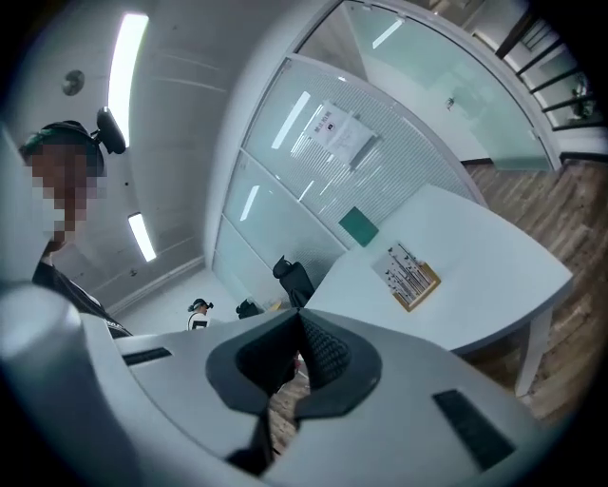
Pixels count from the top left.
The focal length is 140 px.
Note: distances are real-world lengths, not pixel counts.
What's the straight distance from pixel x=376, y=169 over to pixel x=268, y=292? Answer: Approximately 226 cm
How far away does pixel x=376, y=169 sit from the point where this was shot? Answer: Approximately 93 cm
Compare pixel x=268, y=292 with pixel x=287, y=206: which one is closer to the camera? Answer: Pixel x=287, y=206
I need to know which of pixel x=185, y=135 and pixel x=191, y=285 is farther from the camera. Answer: Pixel x=191, y=285
